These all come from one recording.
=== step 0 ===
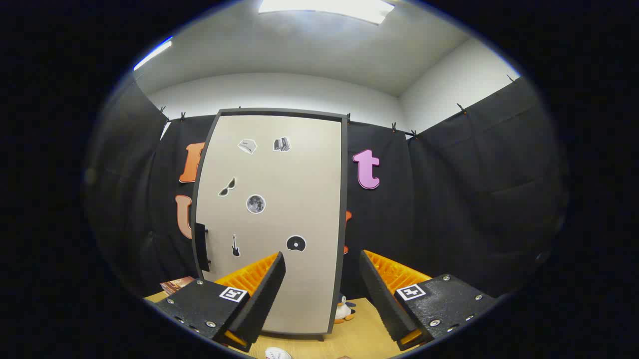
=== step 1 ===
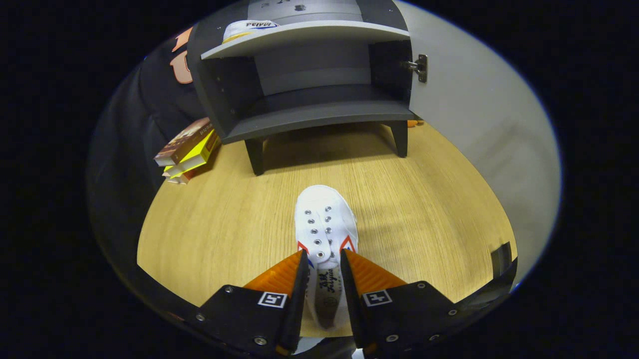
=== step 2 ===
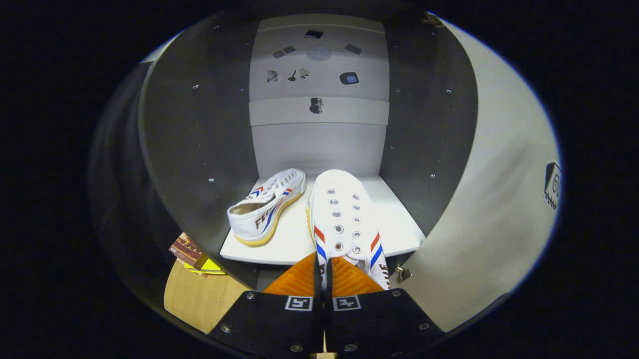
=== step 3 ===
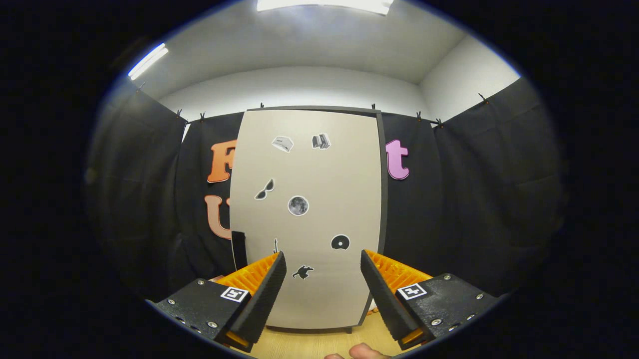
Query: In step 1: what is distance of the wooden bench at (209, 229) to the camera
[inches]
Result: 10.4 inches.
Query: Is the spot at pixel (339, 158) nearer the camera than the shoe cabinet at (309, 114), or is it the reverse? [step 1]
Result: The shoe cabinet at (309, 114).
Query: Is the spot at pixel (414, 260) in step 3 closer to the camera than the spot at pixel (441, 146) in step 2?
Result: Nope.
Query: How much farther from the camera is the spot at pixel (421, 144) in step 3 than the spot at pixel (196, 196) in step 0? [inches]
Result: 24.2 inches.
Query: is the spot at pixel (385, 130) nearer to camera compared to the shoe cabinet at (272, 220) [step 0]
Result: Nope.
